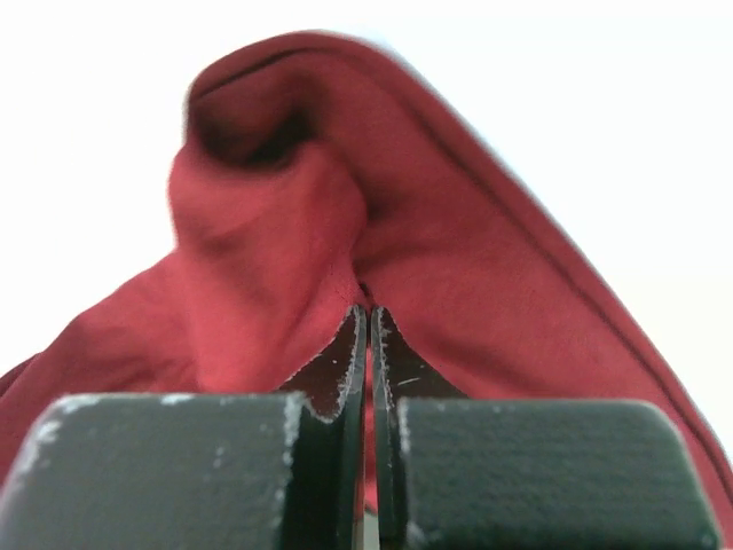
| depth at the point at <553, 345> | 186 mm |
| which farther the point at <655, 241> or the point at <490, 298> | the point at <490, 298> |
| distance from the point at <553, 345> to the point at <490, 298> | 33 mm |
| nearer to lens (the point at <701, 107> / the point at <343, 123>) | the point at <701, 107> |
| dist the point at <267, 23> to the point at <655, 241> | 165 mm |
